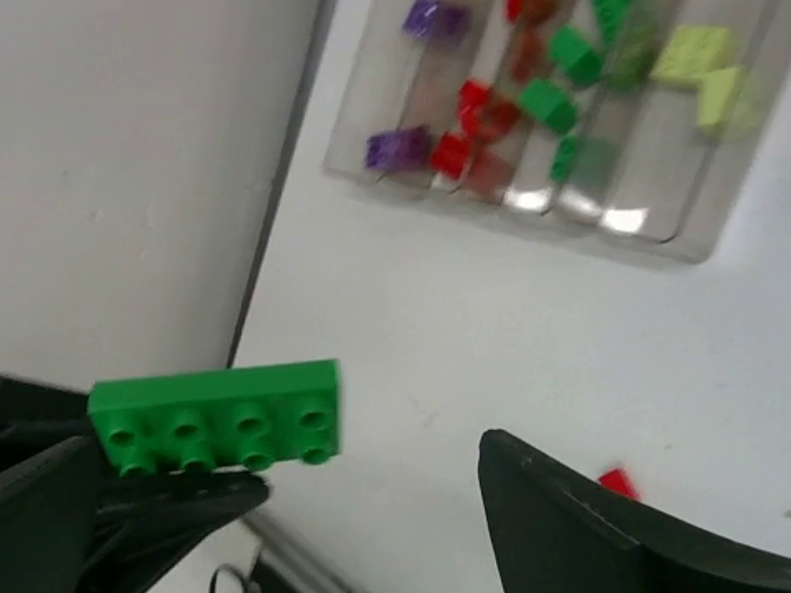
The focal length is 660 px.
Measured sideways from the fingers, the position of the small green lego @ [543, 99] is 170 mm to the right.
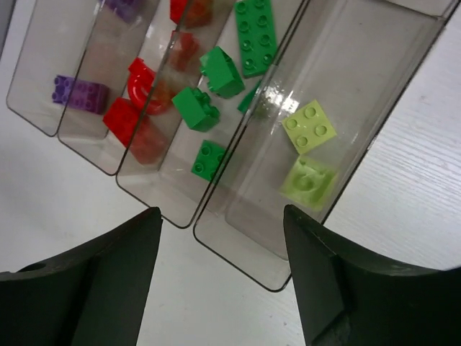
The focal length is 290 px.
Measured sideways from the fingers, the position of the small green brick @ [307, 127] is 64 mm to the right.
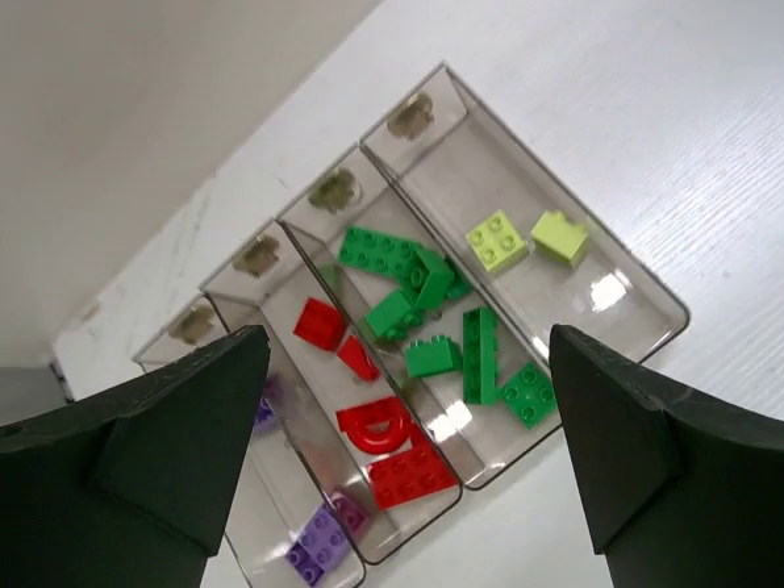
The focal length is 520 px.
Measured sideways from the fingers, the position of the small green lego @ [495, 242] is 55 mm to the right.
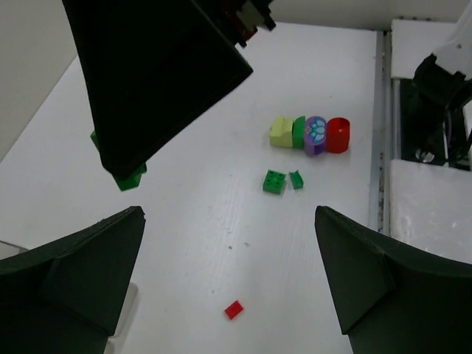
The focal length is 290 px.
Measured sideways from the fingers, the position of the purple brick @ [315, 125] is 142 mm to the right.
